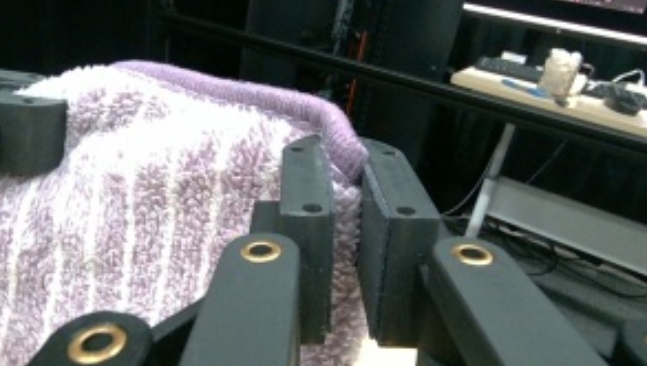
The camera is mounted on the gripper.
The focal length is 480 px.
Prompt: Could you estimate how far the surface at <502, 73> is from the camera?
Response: 1.32 metres

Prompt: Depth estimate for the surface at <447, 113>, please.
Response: 2.01 metres

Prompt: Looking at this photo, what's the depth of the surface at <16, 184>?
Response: 0.14 metres

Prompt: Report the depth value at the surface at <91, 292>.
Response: 0.13 metres

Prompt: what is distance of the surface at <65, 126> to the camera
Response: 0.14 metres

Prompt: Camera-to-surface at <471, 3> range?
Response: 1.47 metres

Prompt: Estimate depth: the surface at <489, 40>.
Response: 1.89 metres

